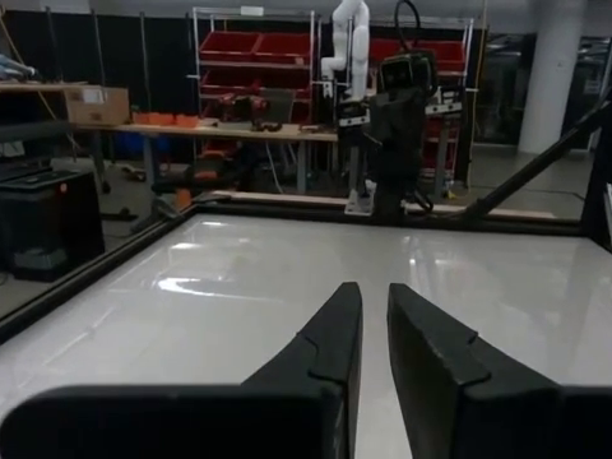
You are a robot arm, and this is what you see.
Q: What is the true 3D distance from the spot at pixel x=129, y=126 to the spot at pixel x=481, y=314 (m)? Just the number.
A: 3.05
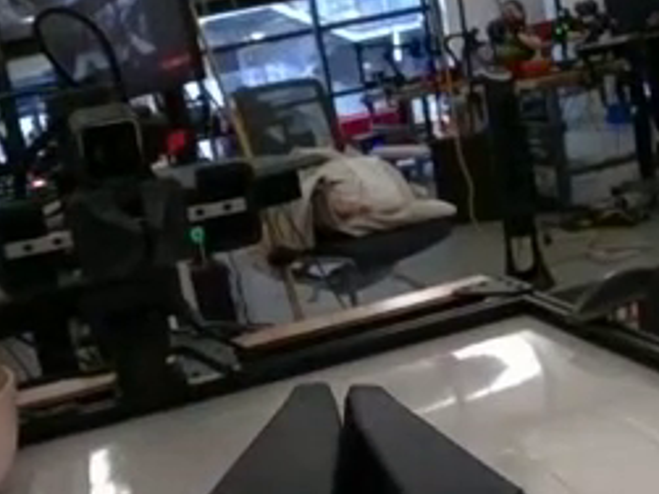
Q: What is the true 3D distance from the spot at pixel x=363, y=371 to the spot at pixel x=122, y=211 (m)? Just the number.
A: 0.29
